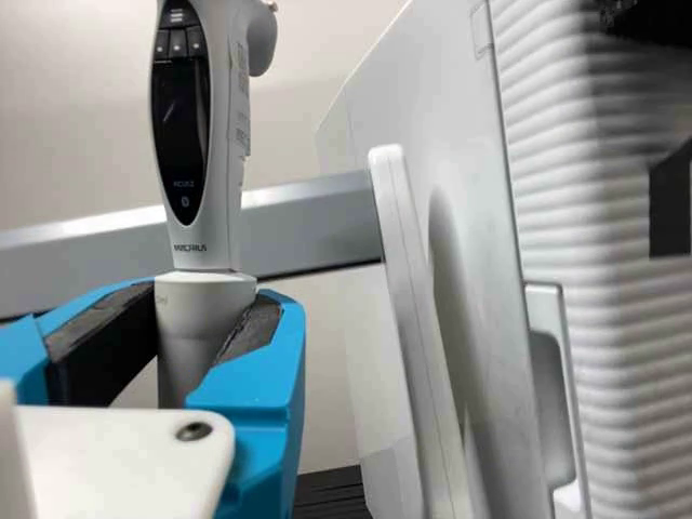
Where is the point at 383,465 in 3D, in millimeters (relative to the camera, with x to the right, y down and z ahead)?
(34, 188, 433)

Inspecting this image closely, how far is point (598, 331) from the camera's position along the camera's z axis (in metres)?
0.173

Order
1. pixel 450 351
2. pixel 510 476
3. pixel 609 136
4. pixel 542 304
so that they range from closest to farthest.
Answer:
pixel 609 136, pixel 542 304, pixel 510 476, pixel 450 351

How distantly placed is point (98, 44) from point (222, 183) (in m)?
0.923

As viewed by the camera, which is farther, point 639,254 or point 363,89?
point 363,89

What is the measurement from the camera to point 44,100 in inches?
34.21

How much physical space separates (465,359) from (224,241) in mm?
178

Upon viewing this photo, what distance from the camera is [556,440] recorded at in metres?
0.199

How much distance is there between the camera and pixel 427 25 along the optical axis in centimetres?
24.9

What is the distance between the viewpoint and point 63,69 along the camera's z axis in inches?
34.08

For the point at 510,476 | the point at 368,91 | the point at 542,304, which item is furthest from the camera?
the point at 368,91

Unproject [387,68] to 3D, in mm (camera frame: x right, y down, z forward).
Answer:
(27, -124, 307)

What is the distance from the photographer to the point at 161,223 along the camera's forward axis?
252mm

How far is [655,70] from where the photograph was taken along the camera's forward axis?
16.9 cm

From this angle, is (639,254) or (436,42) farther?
(436,42)

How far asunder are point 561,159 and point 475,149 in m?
0.053

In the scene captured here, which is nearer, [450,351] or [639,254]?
[639,254]

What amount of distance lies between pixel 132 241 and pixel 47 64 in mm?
826

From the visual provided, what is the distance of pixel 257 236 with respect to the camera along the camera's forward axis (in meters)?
0.246

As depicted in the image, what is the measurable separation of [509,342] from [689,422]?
7.0 cm

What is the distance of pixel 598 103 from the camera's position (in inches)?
6.56

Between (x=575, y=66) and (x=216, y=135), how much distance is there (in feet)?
0.420

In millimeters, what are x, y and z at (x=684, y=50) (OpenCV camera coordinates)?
(119, -74, 167)
